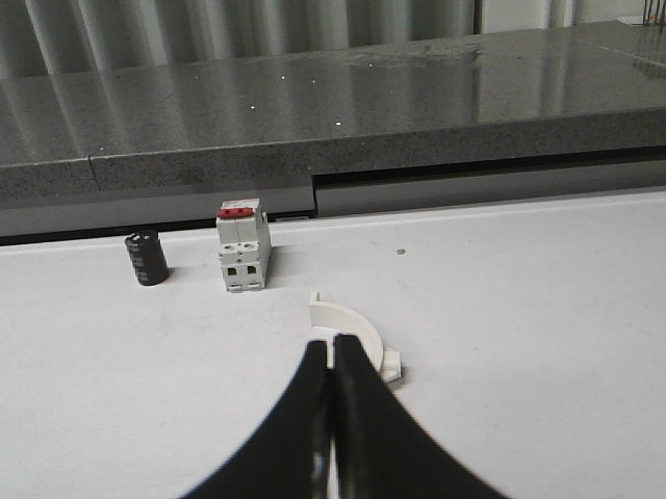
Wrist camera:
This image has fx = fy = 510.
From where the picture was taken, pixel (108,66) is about 108.6 cm away.
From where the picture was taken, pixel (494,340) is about 37.8 cm away.
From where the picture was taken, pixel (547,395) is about 32.8 cm away.
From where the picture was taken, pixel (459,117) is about 54.7 cm away.
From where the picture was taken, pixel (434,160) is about 53.6 cm away.
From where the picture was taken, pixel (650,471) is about 27.6 cm away.
